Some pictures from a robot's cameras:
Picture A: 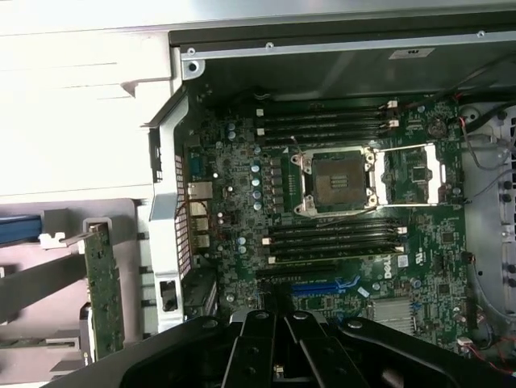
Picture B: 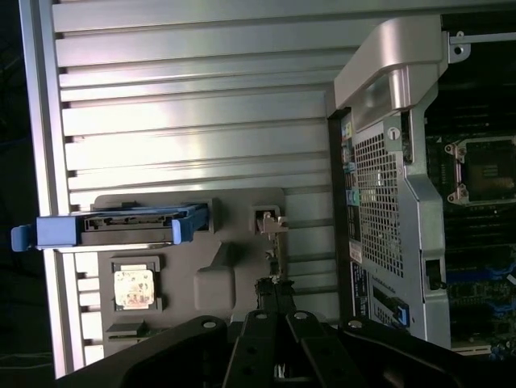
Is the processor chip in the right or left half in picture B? left
